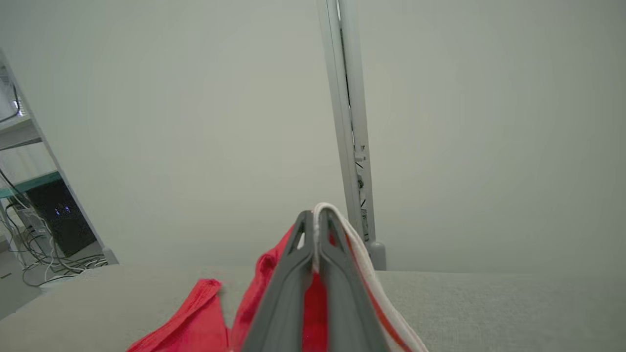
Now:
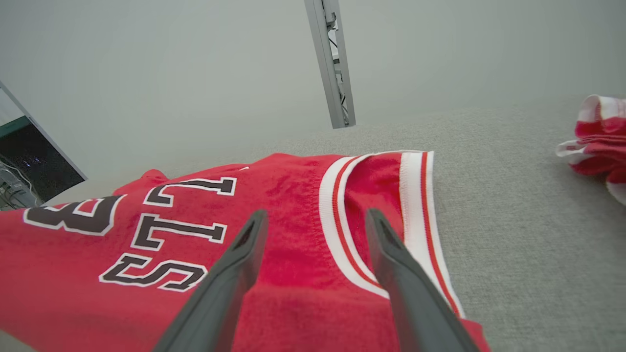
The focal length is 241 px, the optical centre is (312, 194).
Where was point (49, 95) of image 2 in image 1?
[91, 167]
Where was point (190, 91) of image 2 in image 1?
[220, 186]
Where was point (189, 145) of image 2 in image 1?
[208, 231]
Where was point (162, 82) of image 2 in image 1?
[196, 174]
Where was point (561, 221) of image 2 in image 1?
out of view
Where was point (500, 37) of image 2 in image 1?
[536, 179]
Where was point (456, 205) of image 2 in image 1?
out of view
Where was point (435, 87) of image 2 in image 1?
[466, 216]
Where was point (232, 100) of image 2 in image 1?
[258, 200]
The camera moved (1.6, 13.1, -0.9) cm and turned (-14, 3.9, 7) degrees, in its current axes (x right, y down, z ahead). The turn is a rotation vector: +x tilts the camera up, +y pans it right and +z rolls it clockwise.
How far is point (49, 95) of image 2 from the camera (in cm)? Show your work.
Same point in image 1: (91, 167)
Lens distortion: too large to triangulate
Depth: about 71.0 cm
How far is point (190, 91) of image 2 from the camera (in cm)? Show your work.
Same point in image 1: (220, 186)
Lens distortion: small
Without the rotation = (220, 186) rotated by (14, -3.9, -7) degrees = (193, 138)
Disparity in y = 138 - 91 = 47 px
Pixels from centre = 138 - 194 = -56 px
Depth = (focal length * move down - pixels from centre * move ahead) / disparity = (241 * 13.1 - (-56) * (-0.9)) / 47 = (3157.1 - 50.4) / 47 = 3106.7 / 47 = 66.1 cm
